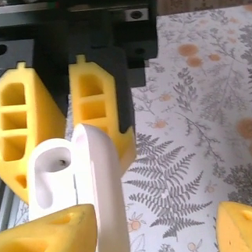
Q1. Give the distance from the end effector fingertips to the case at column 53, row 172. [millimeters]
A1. Something like 55 millimeters.

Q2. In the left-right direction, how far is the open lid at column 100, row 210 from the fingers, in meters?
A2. Just about 0.019 meters to the left.

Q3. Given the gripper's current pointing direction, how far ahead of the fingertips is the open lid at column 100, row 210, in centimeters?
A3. 0.7 centimeters forward.

